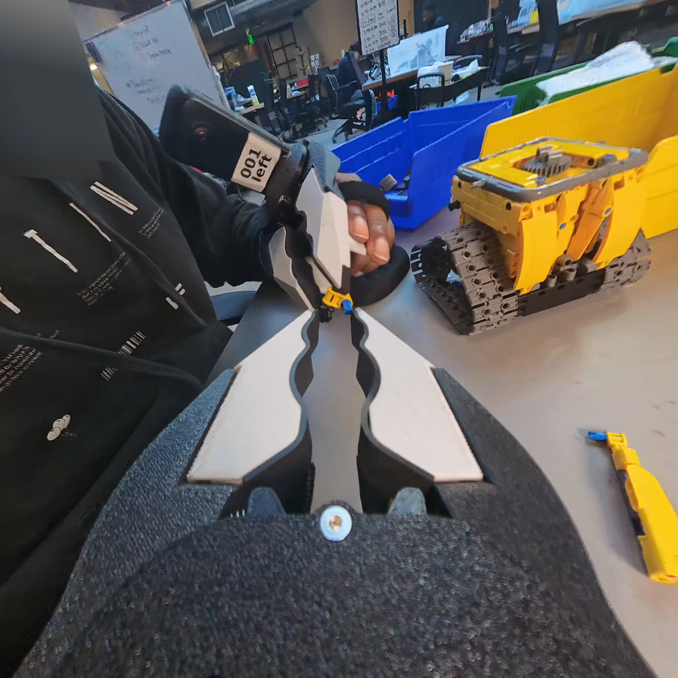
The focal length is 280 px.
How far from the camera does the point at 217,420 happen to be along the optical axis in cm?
7.6

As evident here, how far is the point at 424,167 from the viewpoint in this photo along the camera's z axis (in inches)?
14.93

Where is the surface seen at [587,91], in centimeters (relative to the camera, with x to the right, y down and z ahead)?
(32.9, -32.7, 37.6)

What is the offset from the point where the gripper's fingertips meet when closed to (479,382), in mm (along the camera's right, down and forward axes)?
(110, 48, 69)

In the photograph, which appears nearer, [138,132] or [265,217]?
[265,217]

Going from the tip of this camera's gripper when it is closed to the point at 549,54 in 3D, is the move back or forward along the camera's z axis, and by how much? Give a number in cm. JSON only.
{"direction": "forward", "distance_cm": 213.6}

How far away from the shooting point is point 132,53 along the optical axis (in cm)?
214.6

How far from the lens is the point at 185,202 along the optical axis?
34.9 cm

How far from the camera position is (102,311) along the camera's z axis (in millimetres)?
222

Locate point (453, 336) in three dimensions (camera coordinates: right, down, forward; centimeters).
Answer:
(10.5, -0.2, 26.3)

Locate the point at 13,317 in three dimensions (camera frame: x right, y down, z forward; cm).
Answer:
(-19.9, -1.3, 17.4)

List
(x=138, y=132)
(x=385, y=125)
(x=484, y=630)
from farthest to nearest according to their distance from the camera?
1. (x=385, y=125)
2. (x=138, y=132)
3. (x=484, y=630)

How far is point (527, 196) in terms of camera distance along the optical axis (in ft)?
0.602

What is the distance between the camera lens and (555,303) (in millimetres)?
241

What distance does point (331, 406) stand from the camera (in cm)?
23.6

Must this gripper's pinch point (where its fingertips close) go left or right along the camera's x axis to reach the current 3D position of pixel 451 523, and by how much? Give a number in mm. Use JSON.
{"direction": "right", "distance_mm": 20}

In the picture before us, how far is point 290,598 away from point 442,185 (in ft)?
1.640

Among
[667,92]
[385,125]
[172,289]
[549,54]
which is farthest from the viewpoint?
[549,54]

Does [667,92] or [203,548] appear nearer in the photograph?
[203,548]

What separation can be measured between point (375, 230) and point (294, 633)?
0.803 feet

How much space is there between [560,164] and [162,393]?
13.52 inches

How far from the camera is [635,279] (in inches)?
9.35

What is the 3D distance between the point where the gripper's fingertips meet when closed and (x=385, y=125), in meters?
0.588

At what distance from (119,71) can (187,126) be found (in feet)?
10.612

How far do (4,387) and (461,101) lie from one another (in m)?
2.847

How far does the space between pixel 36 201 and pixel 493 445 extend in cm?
30.3

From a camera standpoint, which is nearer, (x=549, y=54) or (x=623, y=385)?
(x=623, y=385)
